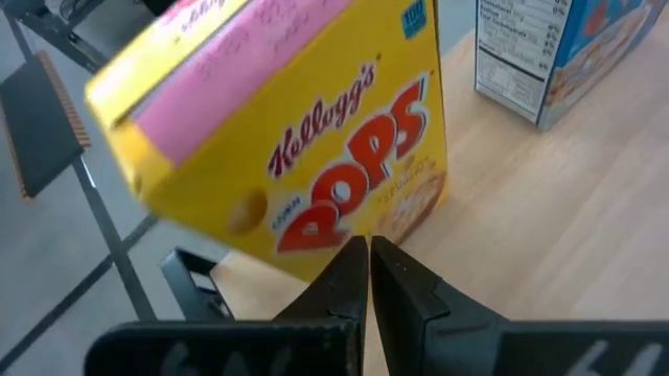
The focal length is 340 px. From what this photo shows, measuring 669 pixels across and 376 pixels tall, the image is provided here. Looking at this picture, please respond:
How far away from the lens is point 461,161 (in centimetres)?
16.7

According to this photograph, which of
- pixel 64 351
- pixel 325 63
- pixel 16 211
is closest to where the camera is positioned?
pixel 325 63

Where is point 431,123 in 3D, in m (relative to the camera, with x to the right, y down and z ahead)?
(0.029, -0.021, 0.107)

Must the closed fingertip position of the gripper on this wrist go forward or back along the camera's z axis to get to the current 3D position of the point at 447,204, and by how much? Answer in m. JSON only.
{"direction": "forward", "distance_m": 0.052}

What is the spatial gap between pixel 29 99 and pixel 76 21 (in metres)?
0.634

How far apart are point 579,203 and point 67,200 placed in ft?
7.060

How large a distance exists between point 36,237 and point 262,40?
2212 millimetres

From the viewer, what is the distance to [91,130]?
1.885m

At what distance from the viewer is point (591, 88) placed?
161mm

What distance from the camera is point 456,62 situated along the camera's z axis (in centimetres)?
19.0

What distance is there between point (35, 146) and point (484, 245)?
265.1cm

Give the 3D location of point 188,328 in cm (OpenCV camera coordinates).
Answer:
(-1.5, 1.4, 3.5)

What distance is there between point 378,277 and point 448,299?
25mm

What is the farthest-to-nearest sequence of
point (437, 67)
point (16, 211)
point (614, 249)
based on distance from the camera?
point (16, 211) → point (614, 249) → point (437, 67)

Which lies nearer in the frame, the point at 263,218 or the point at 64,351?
the point at 263,218

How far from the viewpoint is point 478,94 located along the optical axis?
179 millimetres

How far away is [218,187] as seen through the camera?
0.064 metres

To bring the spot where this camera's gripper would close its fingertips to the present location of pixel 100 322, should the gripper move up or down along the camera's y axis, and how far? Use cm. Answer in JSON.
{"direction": "down", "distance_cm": 50.4}

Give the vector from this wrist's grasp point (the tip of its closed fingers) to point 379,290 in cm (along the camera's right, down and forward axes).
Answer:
(0.1, 0.7, -2.1)

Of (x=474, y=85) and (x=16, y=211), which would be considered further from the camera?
(x=16, y=211)

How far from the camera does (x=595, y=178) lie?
0.479 ft

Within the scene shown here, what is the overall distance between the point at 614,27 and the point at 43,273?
2.099 m

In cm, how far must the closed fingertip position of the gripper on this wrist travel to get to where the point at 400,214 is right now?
3.2

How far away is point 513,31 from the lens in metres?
0.129

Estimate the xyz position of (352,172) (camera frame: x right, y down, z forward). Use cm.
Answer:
(0.4, -0.5, 9.3)

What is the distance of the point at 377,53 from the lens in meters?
0.072
